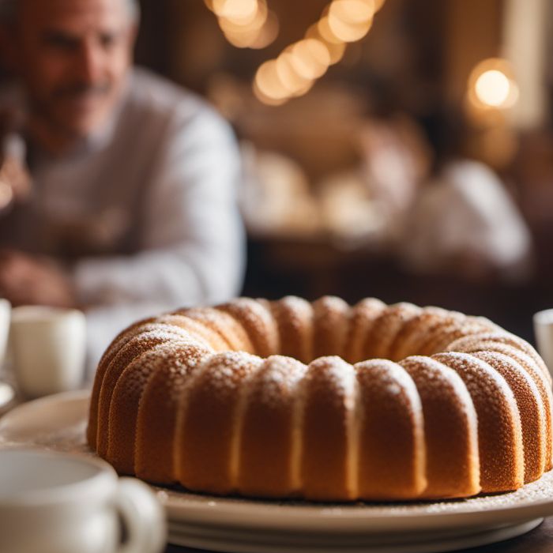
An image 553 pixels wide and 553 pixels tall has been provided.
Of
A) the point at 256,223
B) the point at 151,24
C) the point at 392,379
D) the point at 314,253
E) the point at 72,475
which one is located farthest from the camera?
the point at 151,24

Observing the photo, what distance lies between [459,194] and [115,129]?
7.03 ft

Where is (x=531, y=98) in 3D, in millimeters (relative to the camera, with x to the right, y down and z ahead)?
(1964, -1373, 7467)

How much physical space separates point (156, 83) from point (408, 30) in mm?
7179

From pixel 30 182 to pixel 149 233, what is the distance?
1.05 feet

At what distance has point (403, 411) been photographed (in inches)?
27.5

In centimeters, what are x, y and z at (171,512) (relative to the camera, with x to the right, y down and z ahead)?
(-7, 16, 66)

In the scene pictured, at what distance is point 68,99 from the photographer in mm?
2170

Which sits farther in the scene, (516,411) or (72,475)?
(516,411)

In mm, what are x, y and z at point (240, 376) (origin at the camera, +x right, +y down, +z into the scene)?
(-27, 75, 729)

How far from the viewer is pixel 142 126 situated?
2.47 m

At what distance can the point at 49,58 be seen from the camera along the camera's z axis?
6.97ft

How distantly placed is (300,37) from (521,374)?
9156mm

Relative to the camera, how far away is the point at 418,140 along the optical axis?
7.06 meters

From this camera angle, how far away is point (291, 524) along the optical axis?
25.2 inches

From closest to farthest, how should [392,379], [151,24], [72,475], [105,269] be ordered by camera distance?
[72,475] → [392,379] → [105,269] → [151,24]

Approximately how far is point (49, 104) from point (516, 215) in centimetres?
319

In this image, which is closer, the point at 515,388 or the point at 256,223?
the point at 515,388

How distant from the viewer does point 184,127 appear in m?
2.42

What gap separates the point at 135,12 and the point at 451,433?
1919 millimetres

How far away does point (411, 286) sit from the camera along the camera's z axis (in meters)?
3.94

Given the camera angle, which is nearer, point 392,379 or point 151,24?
point 392,379

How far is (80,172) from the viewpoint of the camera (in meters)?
2.41
